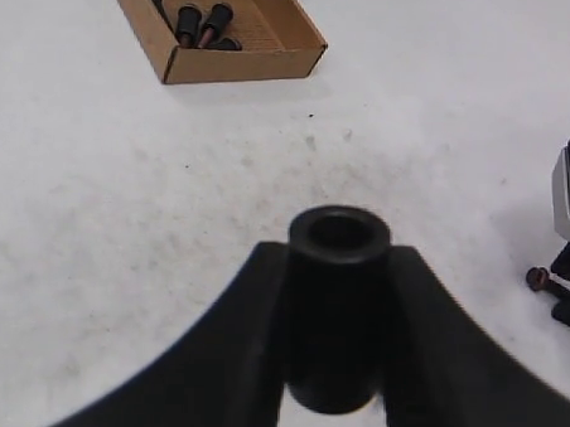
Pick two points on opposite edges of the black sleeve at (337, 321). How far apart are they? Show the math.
Real size ≈ 3.7 cm
Opposite edges: (337, 205), (337, 413)
Apparent size = 413 - 205 = 208 px
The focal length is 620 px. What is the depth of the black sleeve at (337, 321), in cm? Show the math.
Depth = focal length · real size / apparent size = 620 · 3.7 / 208 = 11.0 cm
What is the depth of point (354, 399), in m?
0.112
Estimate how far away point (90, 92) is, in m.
0.448
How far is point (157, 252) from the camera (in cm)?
37.8
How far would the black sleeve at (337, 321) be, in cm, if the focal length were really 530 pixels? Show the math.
Depth = focal length · real size / apparent size = 530 · 3.7 / 208 = 9.4 cm
